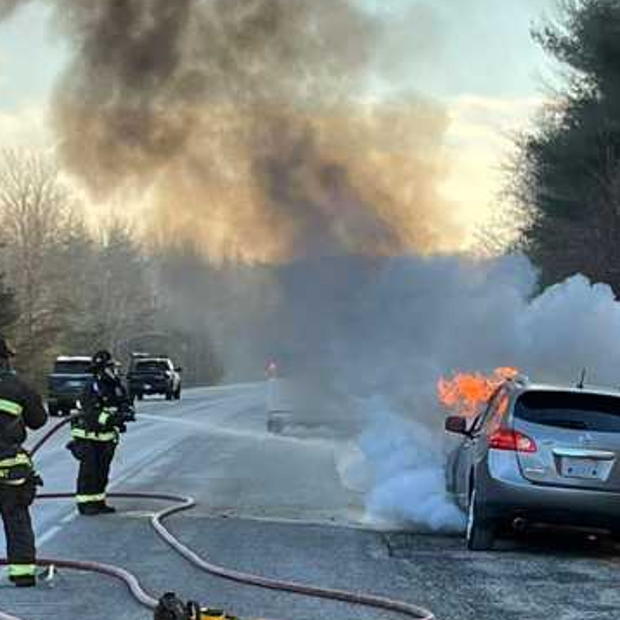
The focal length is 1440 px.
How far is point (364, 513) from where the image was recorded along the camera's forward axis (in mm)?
16445

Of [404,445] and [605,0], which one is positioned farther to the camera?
[605,0]

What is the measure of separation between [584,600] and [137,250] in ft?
61.3

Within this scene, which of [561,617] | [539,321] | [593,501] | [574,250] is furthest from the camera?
[574,250]

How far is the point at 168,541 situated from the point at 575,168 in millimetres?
22619

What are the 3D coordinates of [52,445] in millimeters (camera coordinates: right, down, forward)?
(-4823, 2556, 27127)

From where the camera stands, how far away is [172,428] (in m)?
35.4

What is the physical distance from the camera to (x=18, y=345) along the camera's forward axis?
51218 millimetres

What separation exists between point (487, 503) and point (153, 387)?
43594mm

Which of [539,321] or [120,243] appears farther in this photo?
[120,243]

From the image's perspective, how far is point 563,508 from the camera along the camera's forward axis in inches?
483

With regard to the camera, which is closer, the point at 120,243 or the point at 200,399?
the point at 120,243

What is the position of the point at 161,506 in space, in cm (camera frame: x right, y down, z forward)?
(-175, 232, 1697)

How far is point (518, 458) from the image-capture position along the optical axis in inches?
491

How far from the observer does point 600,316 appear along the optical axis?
1719cm

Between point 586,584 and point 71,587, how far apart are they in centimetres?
394

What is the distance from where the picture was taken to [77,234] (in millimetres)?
50208

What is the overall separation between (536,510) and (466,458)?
5.48 ft

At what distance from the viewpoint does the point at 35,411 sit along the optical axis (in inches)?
439

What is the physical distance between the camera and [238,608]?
961cm

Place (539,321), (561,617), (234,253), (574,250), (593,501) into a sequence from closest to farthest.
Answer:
(561,617)
(593,501)
(539,321)
(234,253)
(574,250)

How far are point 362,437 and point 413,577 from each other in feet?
29.6

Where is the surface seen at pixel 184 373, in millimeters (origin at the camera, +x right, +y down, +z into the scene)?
(-5584, 2828, 64388)
